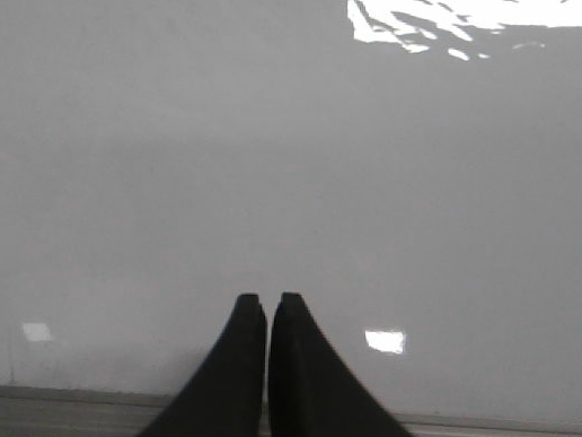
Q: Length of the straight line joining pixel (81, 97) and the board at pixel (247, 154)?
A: 5.3 centimeters
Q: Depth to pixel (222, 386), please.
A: 8.0 centimeters
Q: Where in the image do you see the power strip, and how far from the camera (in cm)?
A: No power strip in this image
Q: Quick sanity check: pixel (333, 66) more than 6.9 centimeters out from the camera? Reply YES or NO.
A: YES
